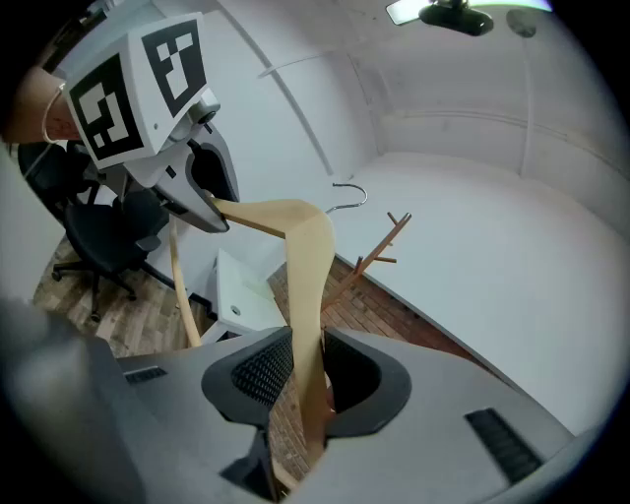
distance camera to the coat rack at (x=379, y=251)	602 millimetres.
estimated depth of pixel (x=308, y=128)	1143 millimetres.
closest to lens, pixel (x=206, y=289) or pixel (x=201, y=200)	Pixel (x=201, y=200).
true distance the coat rack at (x=379, y=251) to pixel (x=253, y=246)	1123 millimetres.
